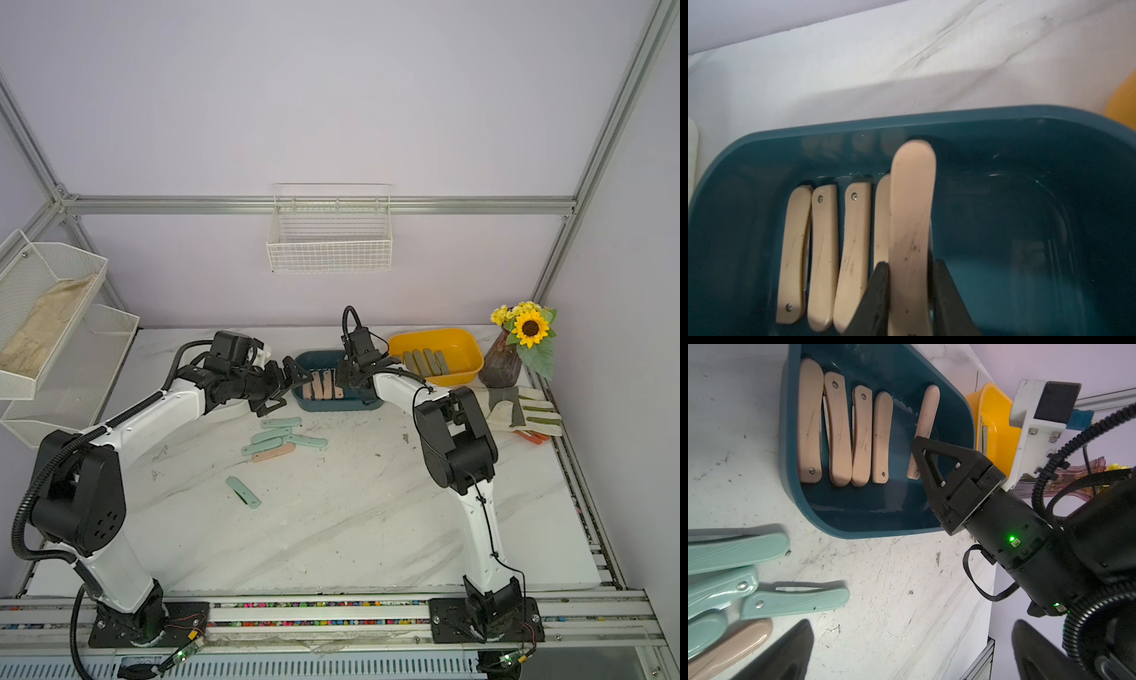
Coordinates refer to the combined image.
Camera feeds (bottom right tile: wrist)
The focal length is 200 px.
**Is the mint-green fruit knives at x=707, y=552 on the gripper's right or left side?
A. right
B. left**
B

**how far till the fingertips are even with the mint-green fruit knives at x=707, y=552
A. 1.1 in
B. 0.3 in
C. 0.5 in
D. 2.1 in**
D

